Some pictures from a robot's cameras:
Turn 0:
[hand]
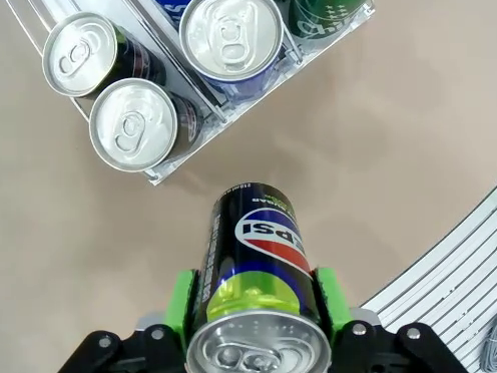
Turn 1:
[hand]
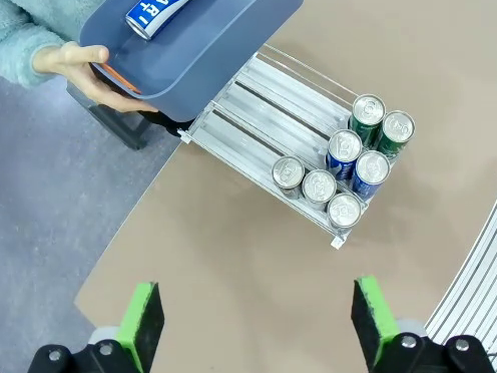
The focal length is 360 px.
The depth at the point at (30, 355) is 163.2 centimetres.
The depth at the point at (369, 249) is 62.2 centimetres.
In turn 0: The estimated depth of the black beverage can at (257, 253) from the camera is 13.2 centimetres.
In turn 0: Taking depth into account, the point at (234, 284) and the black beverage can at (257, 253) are 1.8 centimetres apart.
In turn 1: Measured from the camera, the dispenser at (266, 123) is 69.7 centimetres away.
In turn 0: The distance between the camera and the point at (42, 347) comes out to 35.8 centimetres.
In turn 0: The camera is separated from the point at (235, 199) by 18.0 centimetres.
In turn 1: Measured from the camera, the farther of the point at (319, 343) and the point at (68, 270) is the point at (68, 270).
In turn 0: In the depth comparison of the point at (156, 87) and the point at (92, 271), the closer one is the point at (156, 87).
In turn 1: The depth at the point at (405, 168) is 63.6 centimetres.
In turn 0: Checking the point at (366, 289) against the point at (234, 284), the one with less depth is the point at (234, 284).
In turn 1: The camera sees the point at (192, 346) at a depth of 64.9 centimetres.
